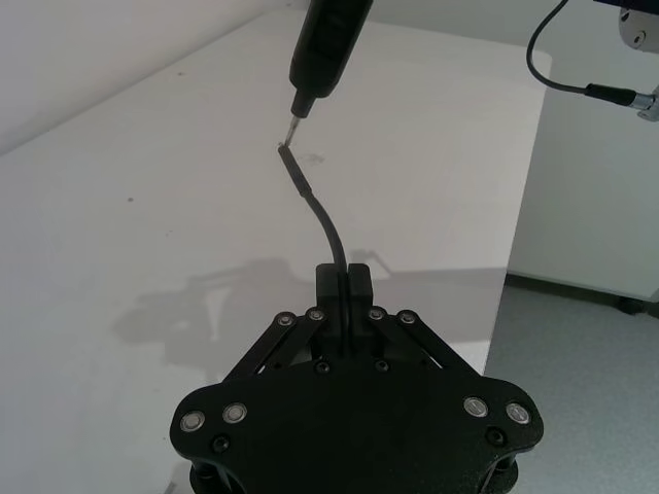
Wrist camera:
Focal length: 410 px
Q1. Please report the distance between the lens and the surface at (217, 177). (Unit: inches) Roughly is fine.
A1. 17 inches

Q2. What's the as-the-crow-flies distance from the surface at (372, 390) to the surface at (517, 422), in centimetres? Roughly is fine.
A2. 4 centimetres

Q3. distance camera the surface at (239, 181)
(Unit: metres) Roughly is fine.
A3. 0.42 metres

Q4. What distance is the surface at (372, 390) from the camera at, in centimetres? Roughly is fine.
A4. 11 centimetres

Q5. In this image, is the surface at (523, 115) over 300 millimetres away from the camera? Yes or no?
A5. yes

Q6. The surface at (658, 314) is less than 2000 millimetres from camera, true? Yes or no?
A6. yes

